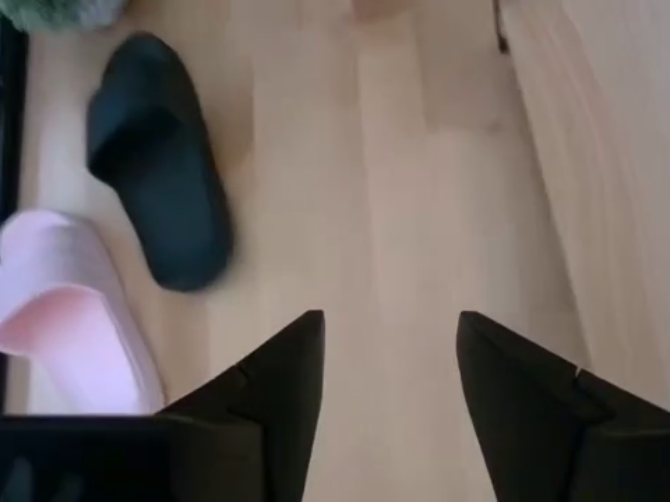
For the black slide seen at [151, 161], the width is 9.6 centimeters.
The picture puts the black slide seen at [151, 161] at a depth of 36.9 centimeters.
